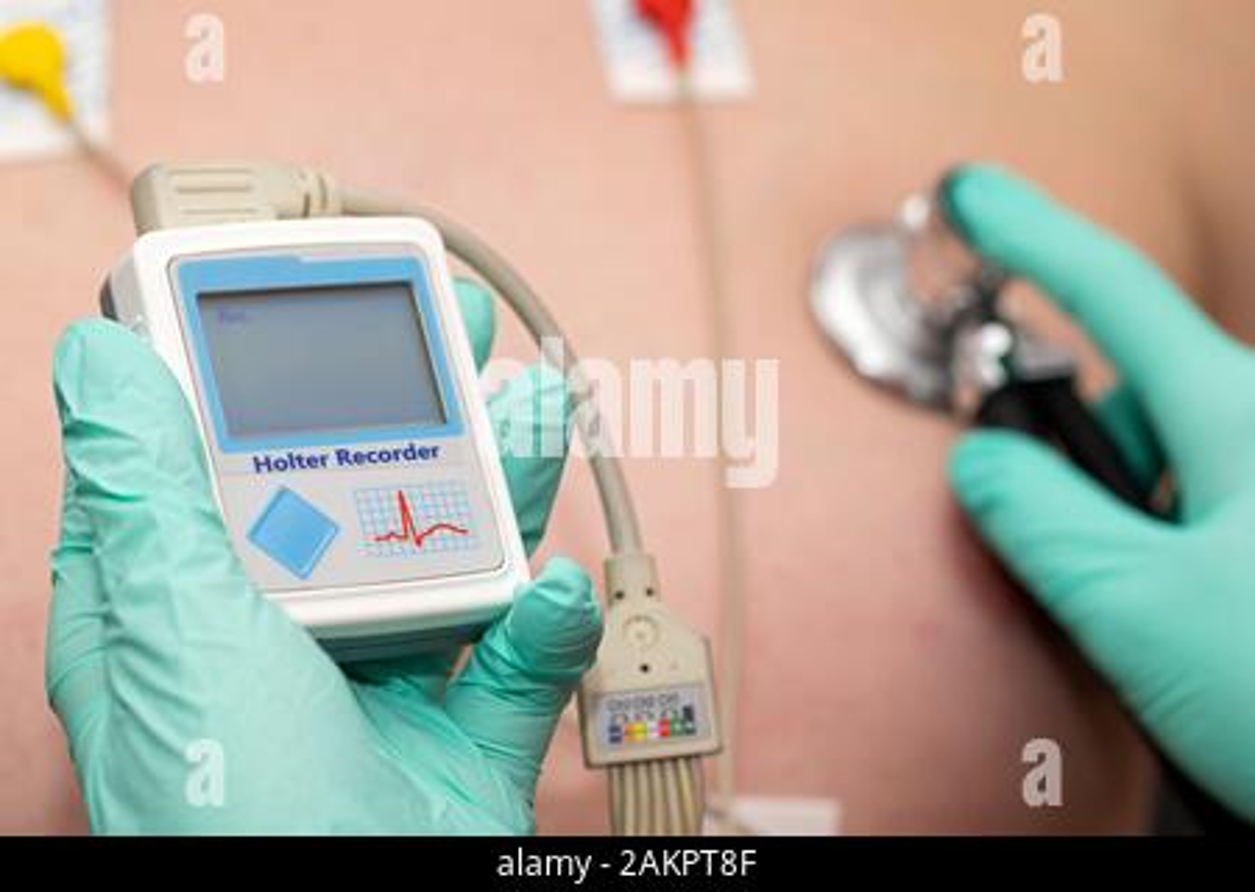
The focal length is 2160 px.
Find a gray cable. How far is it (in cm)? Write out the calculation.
Location: (548, 347)
Opposite edges: (358, 190), (640, 550)
Apparent size = sqrt((640 - 358)^2 + (550 - 190)^2) = 457 px
Actual size ≈ 9.9 cm
Distance = focal length * actual size / apparent size = 2160 * 9.9 / 457 = 46.8 cm
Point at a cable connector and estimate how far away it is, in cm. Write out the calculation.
Location: (645, 678)
Opposite edges: (634, 556), (653, 759)
Apparent size = sqrt((653 - 634)^2 + (759 - 556)^2) = 204 px
Actual size ≈ 4.2 cm
Distance = focal length * actual size / apparent size = 2160 * 4.2 / 204 = 44.5 cm
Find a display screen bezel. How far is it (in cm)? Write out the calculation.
Location: (310, 280)
Opposite edges: (179, 296), (450, 369)
Apparent size = sqrt((450 - 179)^2 + (369 - 296)^2) = 281 px
Actual size ≈ 5.5 cm
Distance = focal length * actual size / apparent size = 2160 * 5.5 / 281 = 42.3 cm
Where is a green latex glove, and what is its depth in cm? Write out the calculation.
Location: (266, 675)
Opposite edges: (65, 542), (539, 765)
Apparent size = sqrt((539 - 65)^2 + (765 - 542)^2) = 524 px
Actual size ≈ 9.8 cm
Distance = focal length * actual size / apparent size = 2160 * 9.8 / 524 = 40.4 cm
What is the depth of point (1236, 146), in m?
0.646
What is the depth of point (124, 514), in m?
0.402
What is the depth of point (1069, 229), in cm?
57.7
